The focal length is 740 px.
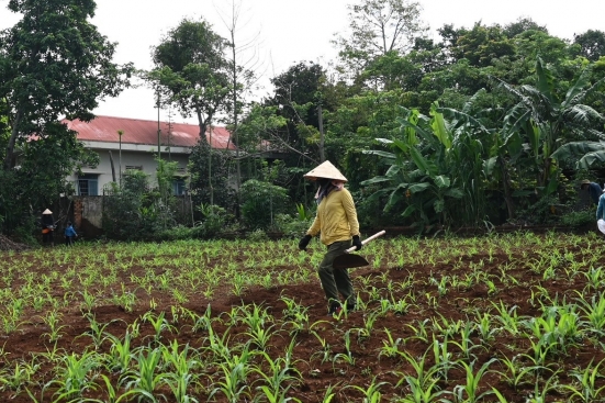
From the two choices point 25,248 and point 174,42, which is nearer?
point 25,248

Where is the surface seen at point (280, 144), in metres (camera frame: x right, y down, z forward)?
(-0.73, -1.83, 23.41)

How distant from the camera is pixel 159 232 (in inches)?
845

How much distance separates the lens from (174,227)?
71.5 feet

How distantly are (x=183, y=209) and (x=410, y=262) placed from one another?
12.9 metres

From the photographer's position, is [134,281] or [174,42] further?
[174,42]

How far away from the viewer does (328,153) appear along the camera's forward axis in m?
24.8

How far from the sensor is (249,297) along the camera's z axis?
7.64 meters

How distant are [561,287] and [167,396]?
4660 mm

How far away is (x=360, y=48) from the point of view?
32213mm

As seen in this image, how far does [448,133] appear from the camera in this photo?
58.3ft

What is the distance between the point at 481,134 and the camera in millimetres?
17916

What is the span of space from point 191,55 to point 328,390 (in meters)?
24.0

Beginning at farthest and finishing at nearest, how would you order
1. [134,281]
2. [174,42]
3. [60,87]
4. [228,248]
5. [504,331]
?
[174,42] > [60,87] > [228,248] > [134,281] > [504,331]

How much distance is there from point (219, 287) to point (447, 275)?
2.90 meters

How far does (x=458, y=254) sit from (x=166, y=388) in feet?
26.6

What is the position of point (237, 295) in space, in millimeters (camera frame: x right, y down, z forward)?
(-696, 973, 7843)

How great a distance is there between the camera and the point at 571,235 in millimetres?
15505

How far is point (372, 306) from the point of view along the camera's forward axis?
7.16 metres

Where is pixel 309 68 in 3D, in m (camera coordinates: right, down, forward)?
(0.22, -5.14, 28.28)

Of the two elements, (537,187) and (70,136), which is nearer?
(537,187)

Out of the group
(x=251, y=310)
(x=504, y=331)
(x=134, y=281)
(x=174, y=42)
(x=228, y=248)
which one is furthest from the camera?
(x=174, y=42)

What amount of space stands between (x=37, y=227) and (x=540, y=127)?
45.8 feet
